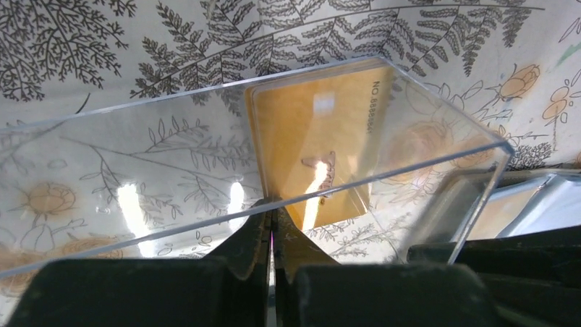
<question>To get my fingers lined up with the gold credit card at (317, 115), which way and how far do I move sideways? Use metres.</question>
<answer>0.020 m right</answer>
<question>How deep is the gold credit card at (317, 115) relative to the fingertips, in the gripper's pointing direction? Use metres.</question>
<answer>0.019 m</answer>
